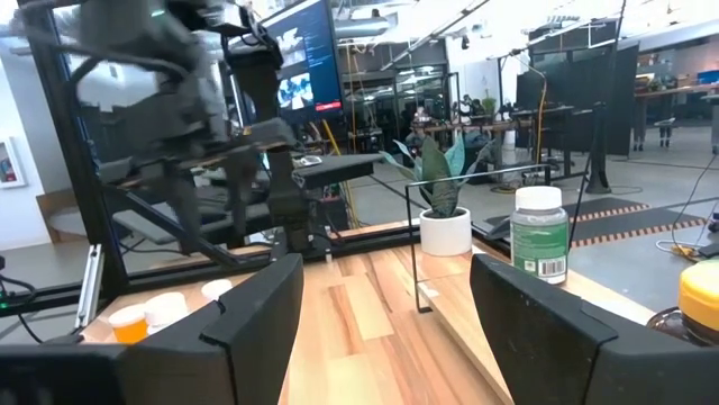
Which way should the cap near x=537, y=197 slide to get farther from the centre of the photo, left or right?
[a] left
[b] right
-> b
If I push the cap near x=537, y=197 from its left side, will it move toward the centre or away from the centre of the photo?
[a] toward the centre
[b] away from the centre
-> b
